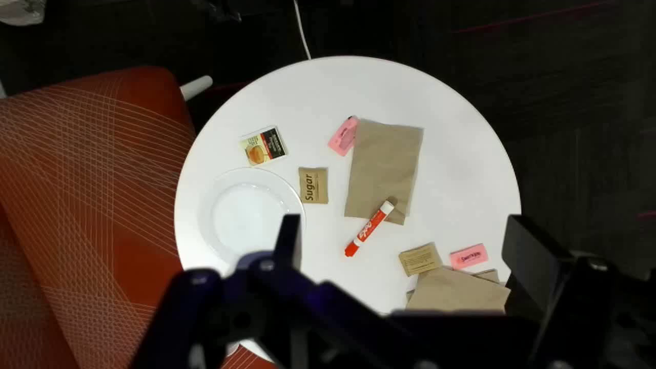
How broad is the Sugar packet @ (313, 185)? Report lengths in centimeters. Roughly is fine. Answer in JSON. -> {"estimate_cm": 5}
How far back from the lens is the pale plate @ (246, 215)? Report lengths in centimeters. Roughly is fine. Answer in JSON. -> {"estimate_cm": 65}
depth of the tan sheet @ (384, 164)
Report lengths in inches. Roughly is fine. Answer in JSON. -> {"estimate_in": 24}
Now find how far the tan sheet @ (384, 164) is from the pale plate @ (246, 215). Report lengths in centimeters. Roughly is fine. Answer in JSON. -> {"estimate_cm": 25}
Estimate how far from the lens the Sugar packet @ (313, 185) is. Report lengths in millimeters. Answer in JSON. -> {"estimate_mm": 633}
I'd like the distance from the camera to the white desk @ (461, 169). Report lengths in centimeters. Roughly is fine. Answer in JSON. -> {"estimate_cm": 62}
